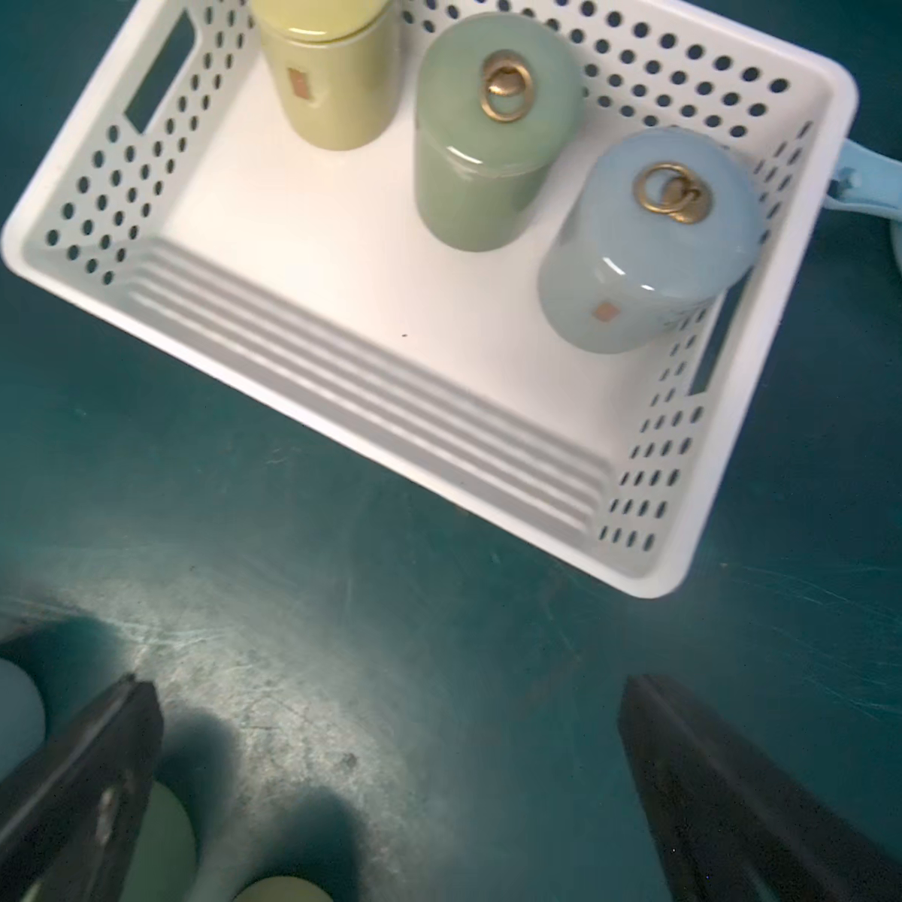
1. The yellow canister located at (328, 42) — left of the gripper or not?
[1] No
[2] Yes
2
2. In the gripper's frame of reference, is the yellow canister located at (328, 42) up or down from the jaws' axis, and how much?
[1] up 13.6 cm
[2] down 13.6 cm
1
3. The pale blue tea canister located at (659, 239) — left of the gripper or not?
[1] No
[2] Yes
1
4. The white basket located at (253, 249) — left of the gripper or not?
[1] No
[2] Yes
2
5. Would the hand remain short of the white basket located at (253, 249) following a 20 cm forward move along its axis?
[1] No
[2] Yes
2
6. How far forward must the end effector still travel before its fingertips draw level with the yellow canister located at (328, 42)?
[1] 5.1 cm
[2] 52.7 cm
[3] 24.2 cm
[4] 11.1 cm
3
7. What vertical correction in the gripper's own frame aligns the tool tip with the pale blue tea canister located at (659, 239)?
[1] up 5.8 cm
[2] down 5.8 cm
1
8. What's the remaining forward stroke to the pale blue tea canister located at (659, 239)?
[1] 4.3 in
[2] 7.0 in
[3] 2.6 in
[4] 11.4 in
2
